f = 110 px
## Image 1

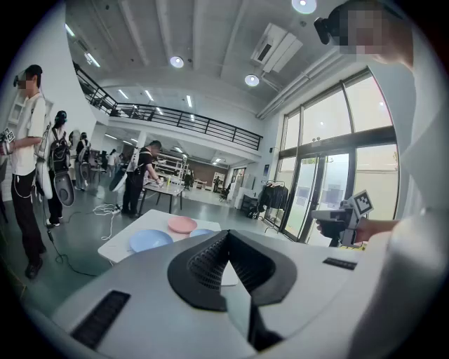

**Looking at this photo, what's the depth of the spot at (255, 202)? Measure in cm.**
403

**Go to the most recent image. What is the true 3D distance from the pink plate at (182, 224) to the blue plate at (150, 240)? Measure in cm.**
34

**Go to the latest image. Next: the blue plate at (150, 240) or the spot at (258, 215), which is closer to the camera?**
blue plate at (150, 240)

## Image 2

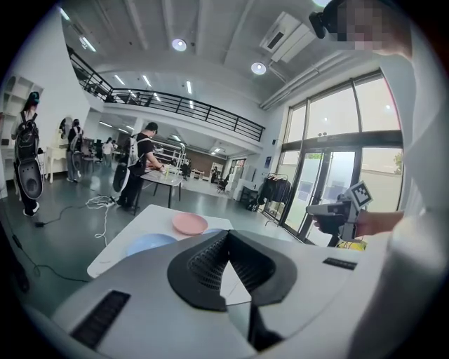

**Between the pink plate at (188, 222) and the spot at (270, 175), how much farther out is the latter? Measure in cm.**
292

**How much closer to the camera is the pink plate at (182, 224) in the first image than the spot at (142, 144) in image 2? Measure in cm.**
57

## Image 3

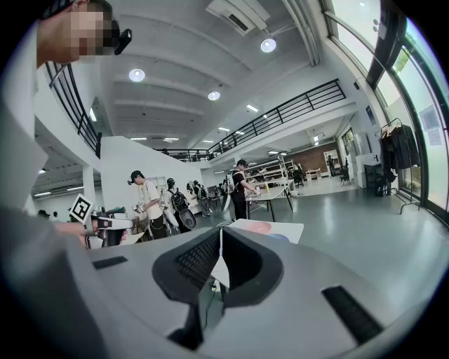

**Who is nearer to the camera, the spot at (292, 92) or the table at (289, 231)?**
table at (289, 231)

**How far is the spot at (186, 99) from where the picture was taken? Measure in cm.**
495

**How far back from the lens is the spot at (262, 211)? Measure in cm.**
312

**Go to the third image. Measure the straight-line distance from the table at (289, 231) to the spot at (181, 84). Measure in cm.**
646

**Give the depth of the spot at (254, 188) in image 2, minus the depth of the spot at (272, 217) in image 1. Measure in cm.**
55

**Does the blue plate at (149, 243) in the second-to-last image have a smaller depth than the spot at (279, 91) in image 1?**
yes

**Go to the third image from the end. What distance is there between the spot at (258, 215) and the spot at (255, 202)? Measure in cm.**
50

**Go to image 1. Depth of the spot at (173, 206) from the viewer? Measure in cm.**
302

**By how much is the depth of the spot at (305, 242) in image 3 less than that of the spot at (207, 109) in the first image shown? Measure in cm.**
321

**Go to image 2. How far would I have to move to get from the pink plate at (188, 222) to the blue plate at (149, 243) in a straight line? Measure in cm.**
34

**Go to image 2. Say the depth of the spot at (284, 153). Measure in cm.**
359

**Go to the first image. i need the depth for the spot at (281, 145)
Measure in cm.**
381

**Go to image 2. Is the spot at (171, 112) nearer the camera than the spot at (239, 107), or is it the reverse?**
spot at (171, 112)

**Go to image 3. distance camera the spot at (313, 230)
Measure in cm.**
146

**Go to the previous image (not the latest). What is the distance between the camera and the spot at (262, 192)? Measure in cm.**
338

